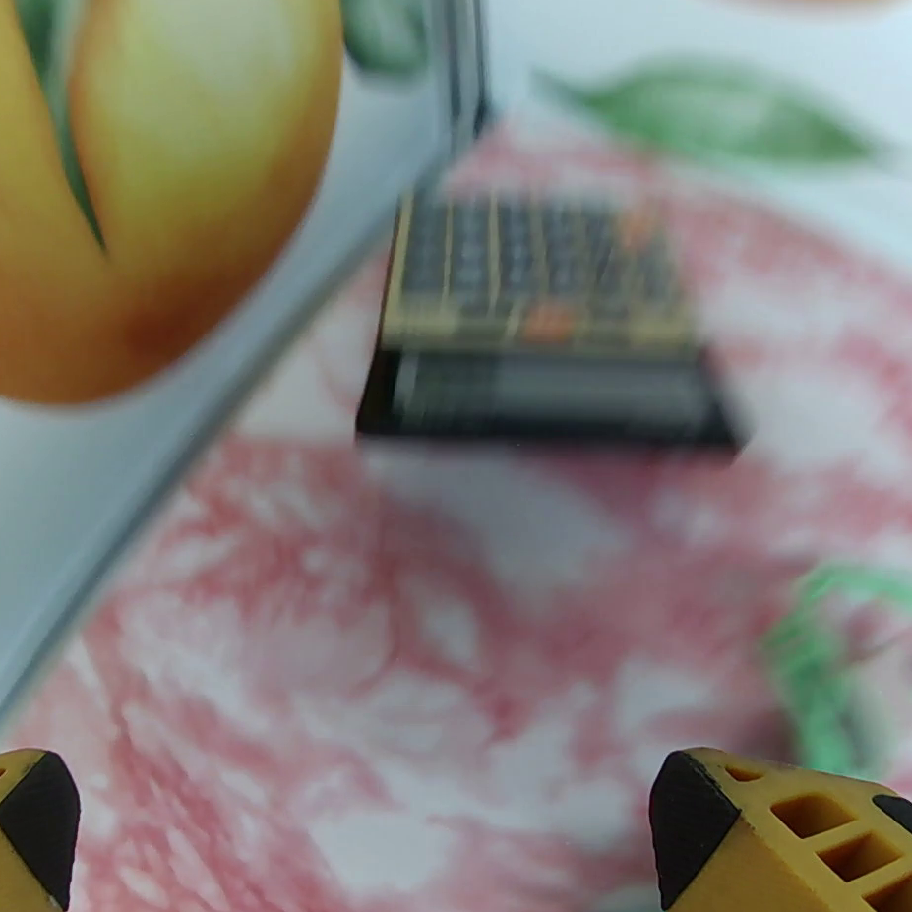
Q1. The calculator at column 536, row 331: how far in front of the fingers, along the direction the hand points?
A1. Counting only the direction the gripper points, the calculator at column 536, row 331 is ahead of the jaw tips by 20 cm.

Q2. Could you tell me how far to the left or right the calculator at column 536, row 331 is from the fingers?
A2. Measured sideways from the fingers, the position of the calculator at column 536, row 331 is 9 cm right.

